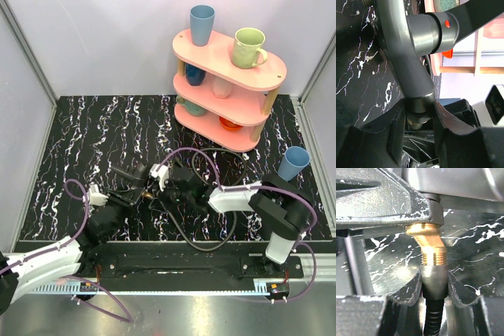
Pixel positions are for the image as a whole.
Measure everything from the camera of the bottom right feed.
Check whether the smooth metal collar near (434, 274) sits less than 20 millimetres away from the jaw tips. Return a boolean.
false

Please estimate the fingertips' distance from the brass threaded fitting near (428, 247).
5.7 centimetres, roughly.

